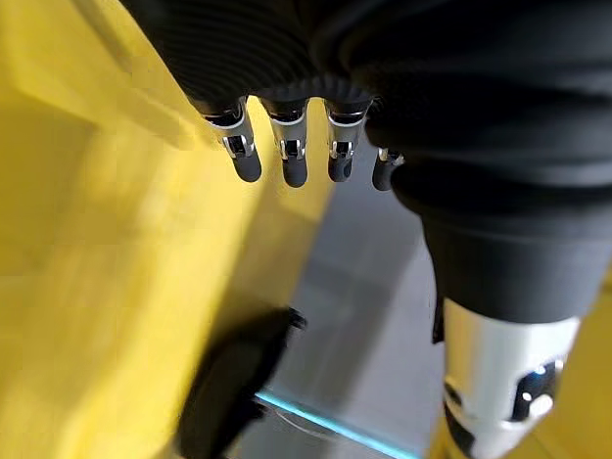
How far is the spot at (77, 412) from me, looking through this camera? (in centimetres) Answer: 19.4
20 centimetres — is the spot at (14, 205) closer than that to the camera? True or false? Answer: true
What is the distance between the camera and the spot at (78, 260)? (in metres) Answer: 0.163
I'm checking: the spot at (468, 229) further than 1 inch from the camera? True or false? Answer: true
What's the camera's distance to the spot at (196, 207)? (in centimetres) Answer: 24.4
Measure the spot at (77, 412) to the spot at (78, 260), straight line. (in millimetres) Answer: 110
